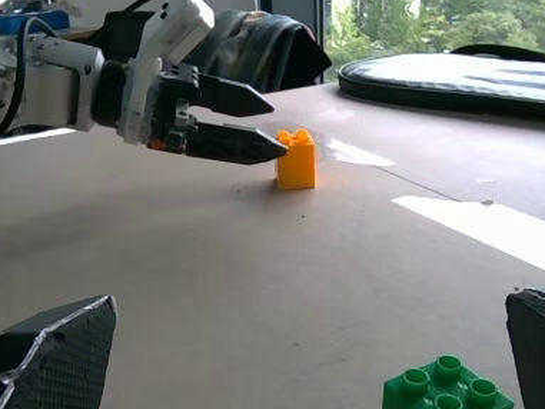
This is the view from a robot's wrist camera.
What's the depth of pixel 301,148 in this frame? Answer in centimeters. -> I'd say 44.1 centimeters.
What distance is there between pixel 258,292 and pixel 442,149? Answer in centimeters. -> It comes to 28.6 centimeters.
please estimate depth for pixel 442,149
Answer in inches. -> That's 20.7 inches.
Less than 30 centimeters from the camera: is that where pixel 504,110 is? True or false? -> false
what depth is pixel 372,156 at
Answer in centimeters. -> It's 51.7 centimeters away.
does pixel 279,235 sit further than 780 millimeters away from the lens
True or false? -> false
